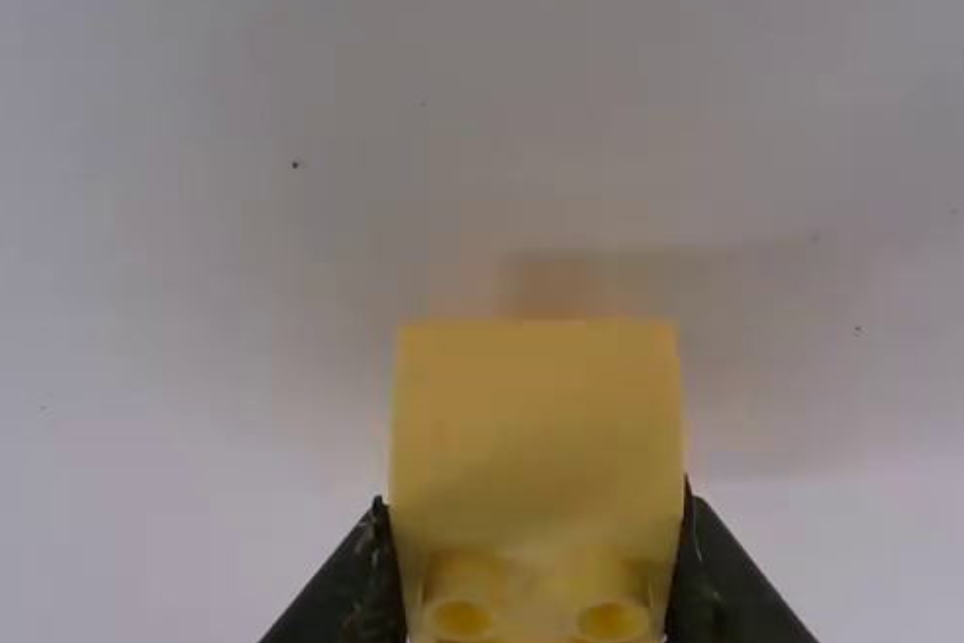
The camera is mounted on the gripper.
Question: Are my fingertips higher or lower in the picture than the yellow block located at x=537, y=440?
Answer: lower

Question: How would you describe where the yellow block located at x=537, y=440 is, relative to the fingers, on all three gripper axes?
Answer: 0.1 inches to the right, then 0.7 inches up, then 0.1 inches back

